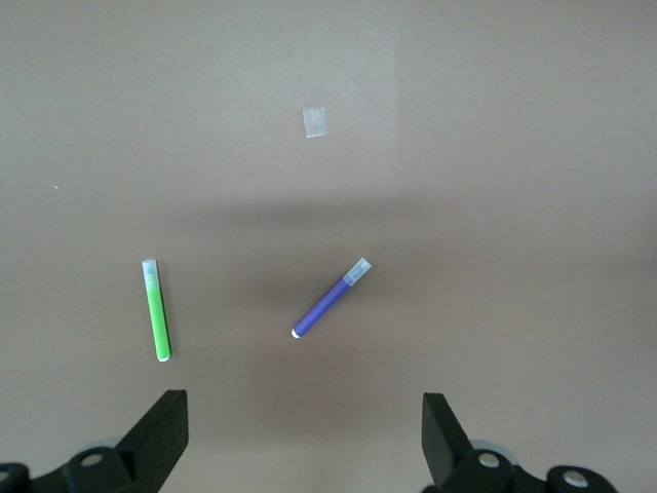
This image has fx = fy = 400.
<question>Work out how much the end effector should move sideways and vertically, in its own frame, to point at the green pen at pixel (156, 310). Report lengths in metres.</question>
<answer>Shift 0.205 m to the left and 0.039 m down.</answer>
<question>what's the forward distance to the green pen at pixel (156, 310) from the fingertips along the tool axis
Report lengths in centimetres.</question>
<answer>32.0 cm from the fingertips.</answer>
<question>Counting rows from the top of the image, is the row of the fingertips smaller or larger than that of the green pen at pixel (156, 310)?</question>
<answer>The row number is larger for the fingertips.</answer>
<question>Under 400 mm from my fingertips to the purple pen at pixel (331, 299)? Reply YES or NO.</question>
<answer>YES.</answer>
